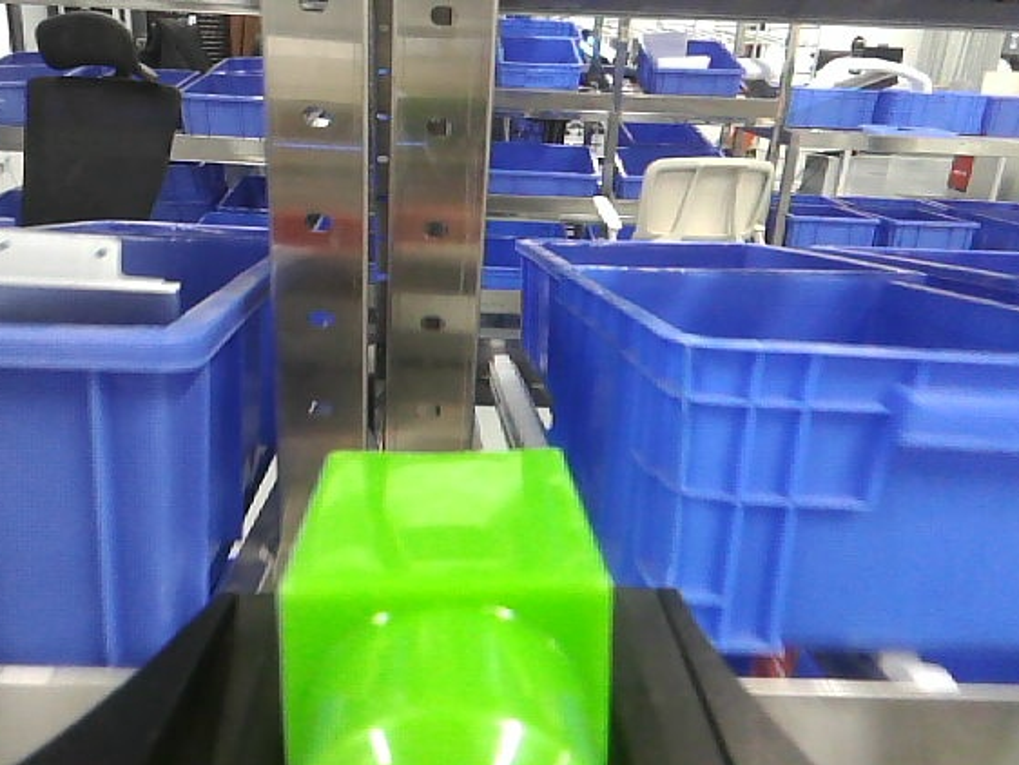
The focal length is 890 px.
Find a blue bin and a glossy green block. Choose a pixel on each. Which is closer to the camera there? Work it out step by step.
Blue bin: pixel (66, 470), depth ≈ 39.5 cm
Glossy green block: pixel (445, 593), depth ≈ 9.0 cm
Depths: 9.0 < 39.5
Answer: glossy green block
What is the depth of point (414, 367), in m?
0.509
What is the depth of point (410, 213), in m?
0.470
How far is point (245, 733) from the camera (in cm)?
9.5
